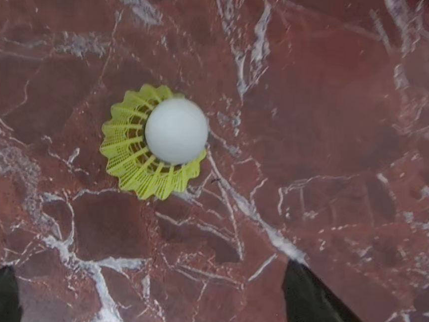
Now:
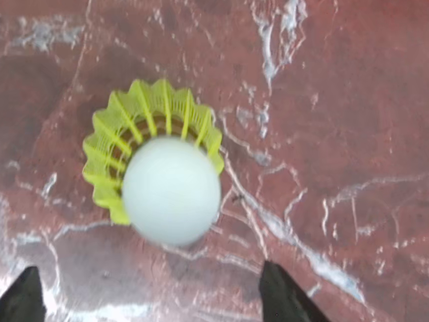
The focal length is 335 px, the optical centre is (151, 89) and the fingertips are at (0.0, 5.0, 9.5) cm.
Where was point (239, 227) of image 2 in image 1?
[216, 202]
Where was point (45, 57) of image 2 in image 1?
[79, 61]
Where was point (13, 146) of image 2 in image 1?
[48, 124]
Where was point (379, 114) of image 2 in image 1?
[320, 128]
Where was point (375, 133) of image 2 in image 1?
[317, 141]
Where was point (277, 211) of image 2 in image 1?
[245, 193]
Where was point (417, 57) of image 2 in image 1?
[346, 90]
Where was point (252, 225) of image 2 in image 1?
[225, 202]
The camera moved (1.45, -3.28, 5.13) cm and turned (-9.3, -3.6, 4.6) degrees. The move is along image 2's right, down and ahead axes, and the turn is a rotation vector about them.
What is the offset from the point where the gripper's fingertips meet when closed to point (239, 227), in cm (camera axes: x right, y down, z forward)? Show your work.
Same point in image 1: (216, 202)
Lens distortion: small
Without the rotation = (216, 202) rotated by (9.3, 3.6, -4.6) degrees = (242, 139)
Parallax in y = 139 - 227 = -88 px
Pixels from centre = 139 - 89 = 50 px
Depth = (focal length * move down - pixels from centre * move ahead) / parallax = (335 * (-3.28) - 50 * 5.13) / (-88) = (-1098.8 - 256.5) / (-88) = -1355.3 / (-88) = 15.4 cm
Right of the camera: about 4.1 cm
Down from the camera: about 6.0 cm
Offset = (right, down, depth) - fingertips = (4.1, 6.0, 15.4) - (0.0, 5.0, 9.5) = (4.1, 1.0, 5.9) cm
Is that point where the fingertips would close? no
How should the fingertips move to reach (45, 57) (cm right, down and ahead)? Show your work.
Same point in image 1: (79, 61)
Lens distortion: small
Without the rotation = (79, 61) rotated by (9.3, 3.6, -4.6) degrees = (95, 11)
Parallax in x = 95 - 45 = 50 px
Pixels from centre = 95 - 151 = -56 px
Depth = (focal length * move right - pixels from centre * move ahead) / parallax = (335 * 1.45 - (-56) * 5.13) / 50 = (485.75 - (-287.28)) / 50 = 773.03 / 50 = 15.5 cm
Right of the camera = (x - centre x) * depth / focal length = (45 - 151) * 15.5 / 335 = -4.9 cm
Down from the camera = (y - centre y) * depth / focal length = (57 - 89) * 15.5 / 335 = -1.5 cm
Offset = (right, down, depth) - fingertips = (-4.9, -1.5, 15.5) - (0.0, 5.0, 9.5) = (-4.9, -6.5, 6.0) cm
Is that point where the fingertips would close? no
